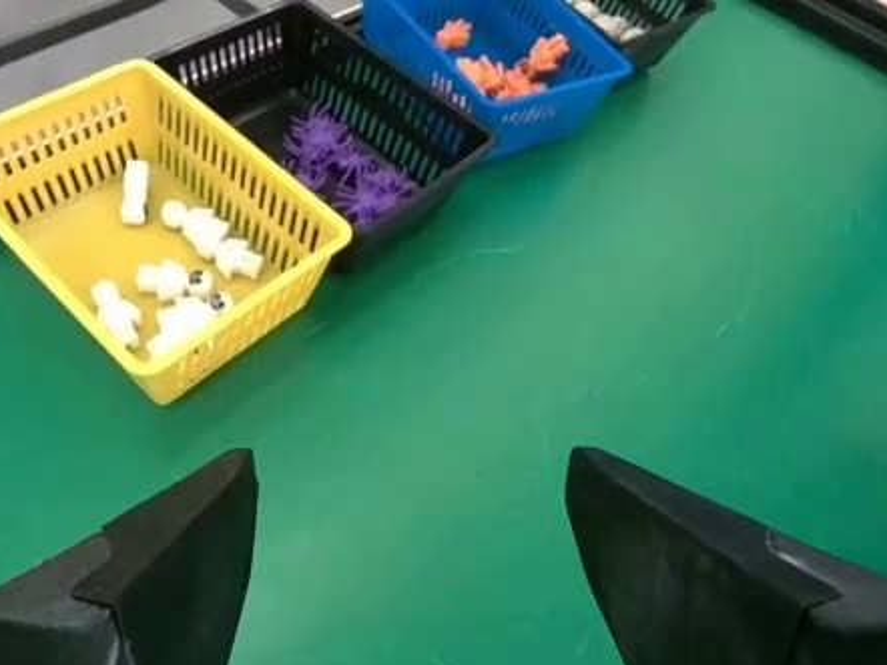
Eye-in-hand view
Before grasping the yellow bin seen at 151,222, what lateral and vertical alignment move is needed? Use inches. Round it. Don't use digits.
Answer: Left by four inches, then up by one inch.
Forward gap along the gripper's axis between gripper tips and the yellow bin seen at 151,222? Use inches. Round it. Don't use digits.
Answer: Nine inches.
